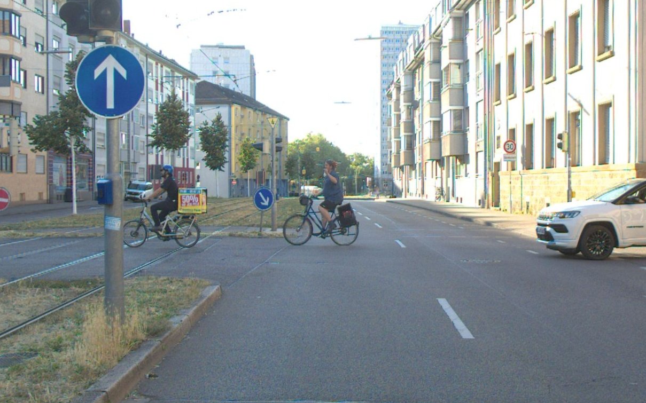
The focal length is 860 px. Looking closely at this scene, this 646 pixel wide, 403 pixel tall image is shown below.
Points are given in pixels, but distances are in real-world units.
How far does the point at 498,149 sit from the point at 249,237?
23.4 meters

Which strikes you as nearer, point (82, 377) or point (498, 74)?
point (82, 377)

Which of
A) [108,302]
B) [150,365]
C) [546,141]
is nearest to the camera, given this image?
[150,365]

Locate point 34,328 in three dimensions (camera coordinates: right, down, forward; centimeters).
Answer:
(-284, 118, 857)

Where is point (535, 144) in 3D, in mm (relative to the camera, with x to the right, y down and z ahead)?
(9039, -2295, 36443)

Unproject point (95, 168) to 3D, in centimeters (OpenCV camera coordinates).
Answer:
(-2021, -281, 7699)

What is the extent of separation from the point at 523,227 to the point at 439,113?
34.5 metres

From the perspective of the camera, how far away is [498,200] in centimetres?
4485

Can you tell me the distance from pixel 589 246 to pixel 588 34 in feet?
44.6

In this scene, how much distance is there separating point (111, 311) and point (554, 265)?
943 centimetres

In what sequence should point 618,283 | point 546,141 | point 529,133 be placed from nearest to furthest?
point 618,283 < point 546,141 < point 529,133

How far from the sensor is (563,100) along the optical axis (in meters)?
32.2

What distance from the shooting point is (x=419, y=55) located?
72285 millimetres

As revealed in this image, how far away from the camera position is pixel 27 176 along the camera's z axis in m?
60.0

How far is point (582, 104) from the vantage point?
3018cm

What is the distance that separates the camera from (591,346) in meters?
8.22

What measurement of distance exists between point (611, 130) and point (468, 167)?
986 inches

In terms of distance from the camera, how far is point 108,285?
1220cm

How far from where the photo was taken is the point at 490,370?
7147mm

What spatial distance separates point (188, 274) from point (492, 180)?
3316cm

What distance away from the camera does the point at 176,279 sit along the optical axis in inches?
500

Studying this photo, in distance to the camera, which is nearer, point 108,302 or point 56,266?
point 108,302

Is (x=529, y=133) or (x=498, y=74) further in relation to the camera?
(x=498, y=74)
